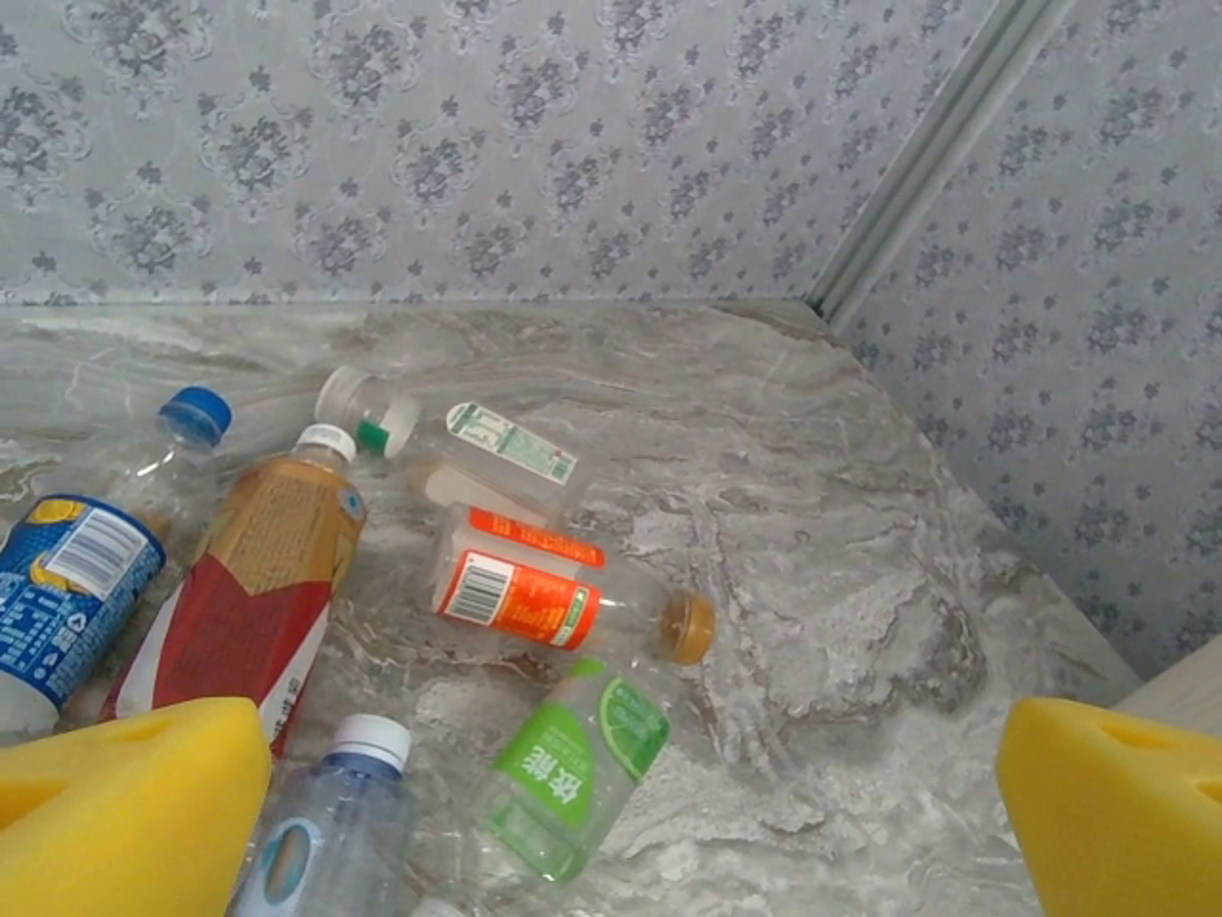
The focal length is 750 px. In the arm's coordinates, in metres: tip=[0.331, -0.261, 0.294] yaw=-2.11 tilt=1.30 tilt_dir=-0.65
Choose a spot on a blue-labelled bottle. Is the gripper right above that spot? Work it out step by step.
Blue-labelled bottle: pixel (333, 835)
Where the gripper would land: below the picture
Offset right in the picture: about -0.029 m
Offset up in the picture: about 0.078 m
Picture right, in the arm's axes = (cos(yaw), sin(yaw)) = (cos(-2.11), sin(-2.11)) = (-0.513, -0.858)
Picture up, in the arm's axes = (-sin(yaw), cos(yaw)) = (0.858, -0.513)
Move = offset right * picture right + offset up * picture up = -0.029 * (-0.513, -0.858) + 0.078 * (0.858, -0.513) = (0.082, -0.015) m
Goal = tip + move = (0.331, -0.261) + (0.082, -0.015) = (0.413, -0.276) m
Length of the move = sqrt(0.082^2 + (-0.015)^2) = 0.083 m
Lined up (within 0.02 m)? 0.083 >= 0.02, so no
